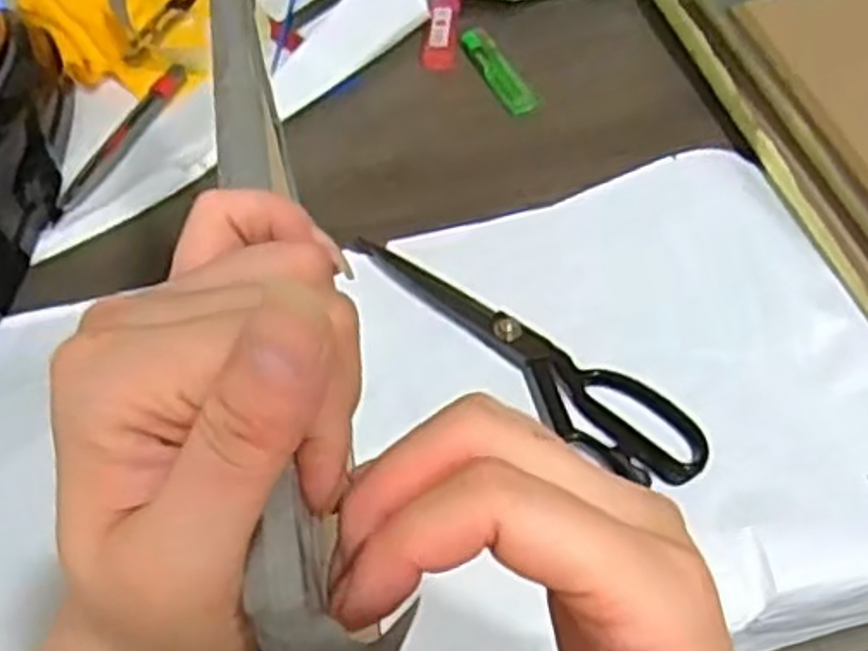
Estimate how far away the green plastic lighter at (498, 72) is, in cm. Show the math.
Edges: (464, 30), (529, 114)
Actual size: about 7.6 cm
Apparent size = sqrt((529 - 464)^2 + (114 - 30)^2) = 106 px
Focal length: about 990 px
Depth = focal length * actual size / apparent size = 990 * 7.6 / 106 = 71.0 cm
